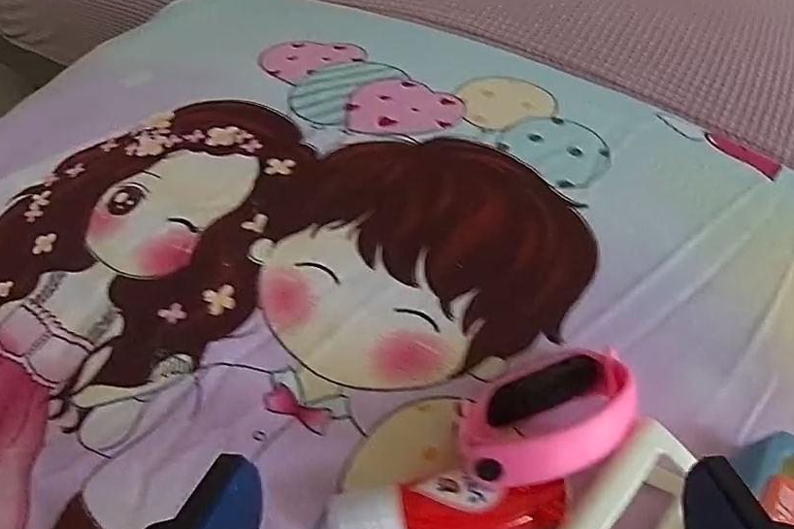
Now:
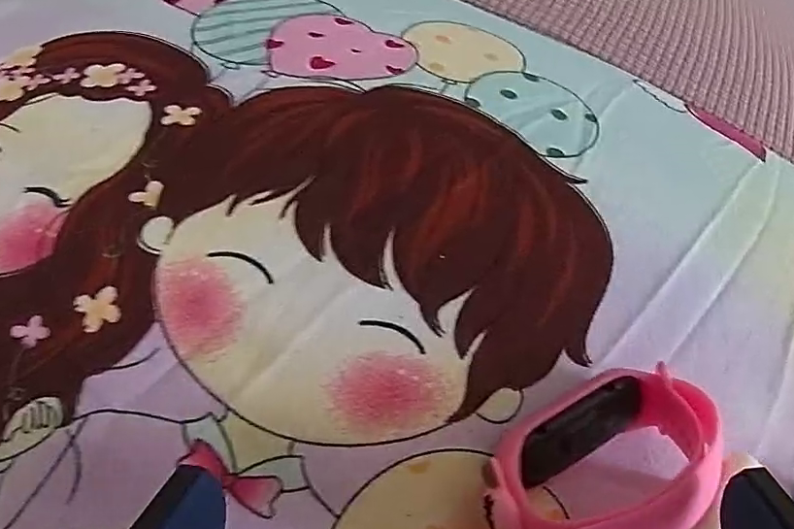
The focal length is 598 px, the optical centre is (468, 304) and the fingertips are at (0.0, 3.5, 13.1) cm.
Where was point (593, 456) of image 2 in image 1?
[551, 411]
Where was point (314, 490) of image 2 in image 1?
[352, 418]
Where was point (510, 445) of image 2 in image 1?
[483, 395]
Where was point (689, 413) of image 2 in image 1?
[610, 376]
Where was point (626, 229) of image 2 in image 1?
[613, 243]
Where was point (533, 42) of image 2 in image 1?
[569, 85]
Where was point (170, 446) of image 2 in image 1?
[261, 386]
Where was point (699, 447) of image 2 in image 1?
[606, 399]
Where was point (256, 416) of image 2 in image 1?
[320, 370]
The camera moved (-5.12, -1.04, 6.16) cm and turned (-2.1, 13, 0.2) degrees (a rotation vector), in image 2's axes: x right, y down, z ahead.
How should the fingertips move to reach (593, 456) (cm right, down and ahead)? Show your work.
Match in image 1: (551, 411)
Lens distortion: small
With the camera's turn undone = (551, 411) rotated by (2.1, -13, -0.2) degrees = (415, 388)
Parallax in x = 415 − 593 = -178 px
Pixels from centre = 415 − 468 = -53 px
Depth = (focal length × move right − pixels from centre × move ahead) / parallax = (598 × (-5.12) − (-53) × 6.16) / (-178) = (-3061.76 − (-326.48)) / (-178) = -2735.28 / (-178) = 15.4 cm
Right of the camera ≈ 3.3 cm
Down from the camera ≈ 4.0 cm
Offset = (right, down, depth) − fingertips = (3.3, 4.0, 15.4) − (0.0, 3.5, 13.1) = (3.3, 0.5, 2.3) cm
Between the fingers? no
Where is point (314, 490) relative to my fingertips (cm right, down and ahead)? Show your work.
Match in image 1: (352, 418)
Lens distortion: small
With the camera's turn undone = (352, 418) rotated by (2.1, -13, -0.2) degrees = (204, 404)
Parallax in x = 204 − 314 = -110 px
Pixels from centre = 204 − 468 = -264 px
Depth = (focal length × move right − pixels from centre × move ahead) / parallax = (598 × (-5.12) − (-264) × 6.16) / (-110) = (-3061.76 − (-1626.24)) / (-110) = -1435.52 / (-110) = 13.1 cm
Right of the camera ≈ -3.6 cm
Down from the camera ≈ 4.3 cm
Offset = (right, down, depth) − fingertips = (-3.6, 4.3, 13.1) − (0.0, 3.5, 13.1) = (-3.6, 0.8, 0.0) cm
Between the fingers? maybe
